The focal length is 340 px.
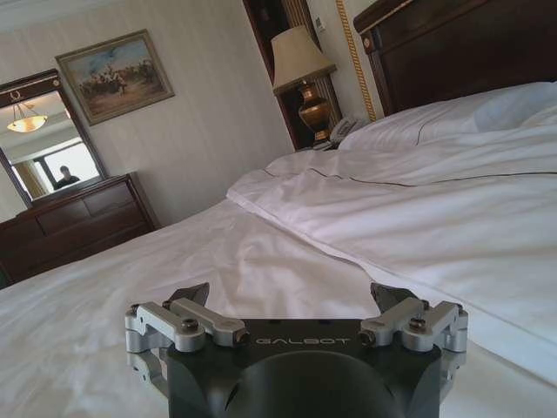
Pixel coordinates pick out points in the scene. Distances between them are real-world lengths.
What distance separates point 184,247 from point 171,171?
2481mm

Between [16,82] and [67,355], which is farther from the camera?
[16,82]

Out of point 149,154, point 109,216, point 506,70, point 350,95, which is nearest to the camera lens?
point 506,70

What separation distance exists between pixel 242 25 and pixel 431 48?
231.4 centimetres

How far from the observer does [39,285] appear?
1114 mm

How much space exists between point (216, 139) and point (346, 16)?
1.77 metres

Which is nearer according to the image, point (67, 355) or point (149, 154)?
point (67, 355)

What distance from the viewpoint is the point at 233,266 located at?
27.03 inches

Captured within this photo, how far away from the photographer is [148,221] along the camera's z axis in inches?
110.29

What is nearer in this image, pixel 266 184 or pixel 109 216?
pixel 266 184

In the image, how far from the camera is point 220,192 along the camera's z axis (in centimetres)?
339.3

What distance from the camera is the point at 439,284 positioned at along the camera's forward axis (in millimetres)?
323

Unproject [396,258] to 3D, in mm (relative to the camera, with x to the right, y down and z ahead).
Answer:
(145, 56, 402)

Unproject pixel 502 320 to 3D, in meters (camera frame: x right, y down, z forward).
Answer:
(0.173, 0.083, 0.256)

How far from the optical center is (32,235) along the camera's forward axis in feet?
8.43

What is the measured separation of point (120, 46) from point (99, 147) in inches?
35.43

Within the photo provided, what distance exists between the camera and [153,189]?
10.534ft

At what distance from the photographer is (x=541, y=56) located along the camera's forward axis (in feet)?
3.43

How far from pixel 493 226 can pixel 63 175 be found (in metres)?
3.34

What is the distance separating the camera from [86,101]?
2.94 m

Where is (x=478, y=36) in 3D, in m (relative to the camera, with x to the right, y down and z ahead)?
(0.730, -0.627, 1.205)

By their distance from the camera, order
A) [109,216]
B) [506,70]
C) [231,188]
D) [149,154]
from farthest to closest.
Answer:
[149,154] > [109,216] > [231,188] > [506,70]

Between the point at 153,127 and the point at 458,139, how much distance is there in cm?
295.9
